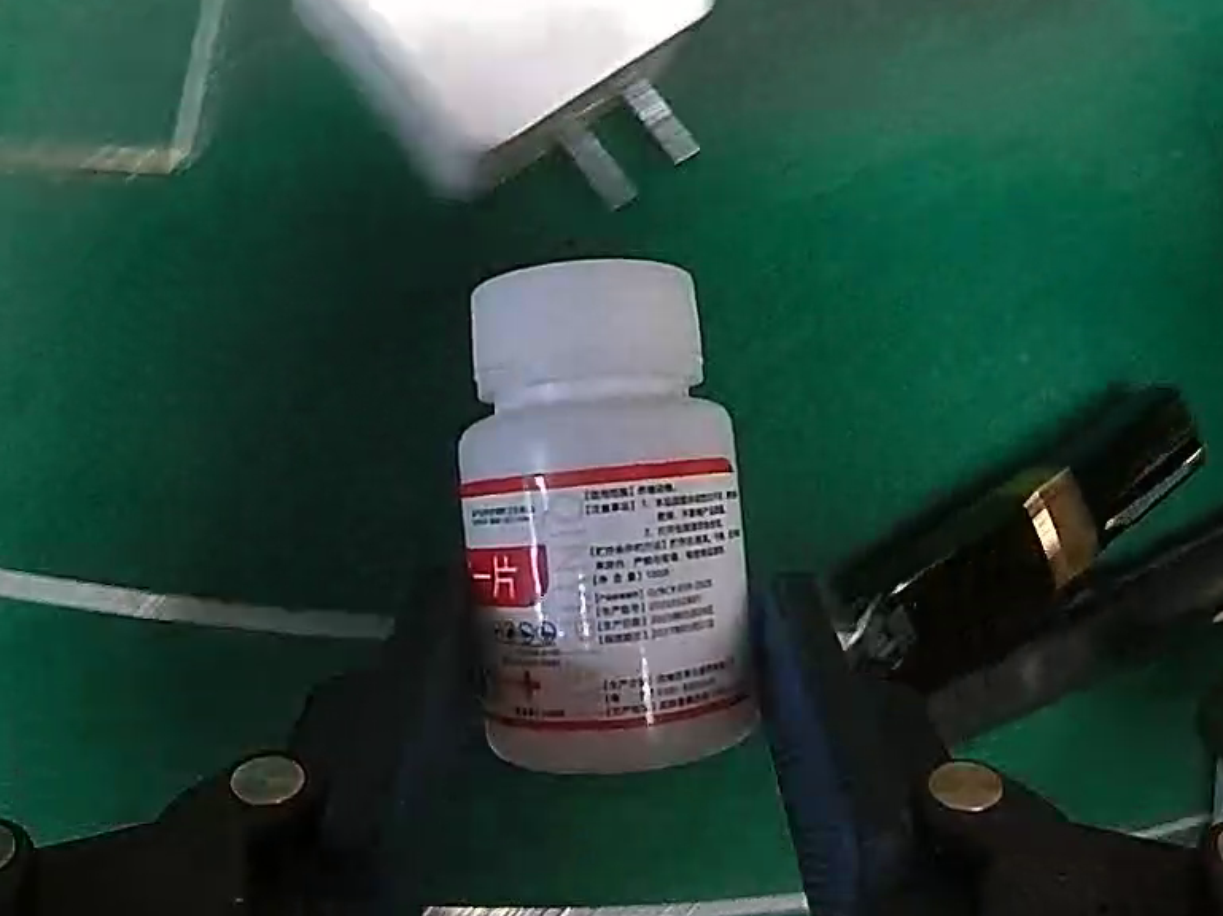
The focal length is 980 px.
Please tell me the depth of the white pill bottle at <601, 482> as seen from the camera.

Somewhere near 10.8 cm.

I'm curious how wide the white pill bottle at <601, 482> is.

Best guess: 3.2 cm.

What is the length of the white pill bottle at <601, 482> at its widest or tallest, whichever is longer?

Best guess, 5.8 cm.

